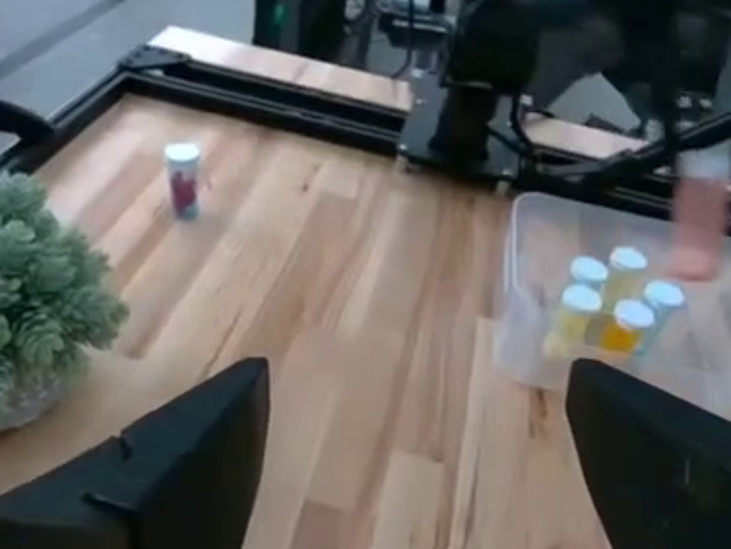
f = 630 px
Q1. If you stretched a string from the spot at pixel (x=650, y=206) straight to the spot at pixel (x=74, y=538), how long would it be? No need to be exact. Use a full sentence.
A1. The distance from the spot at pixel (x=650, y=206) to the spot at pixel (x=74, y=538) is 67 cm.

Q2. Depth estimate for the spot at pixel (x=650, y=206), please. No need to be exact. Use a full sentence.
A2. The distance between the lens and the spot at pixel (x=650, y=206) is 63 cm.

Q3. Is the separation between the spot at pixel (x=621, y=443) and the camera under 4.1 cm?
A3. No.

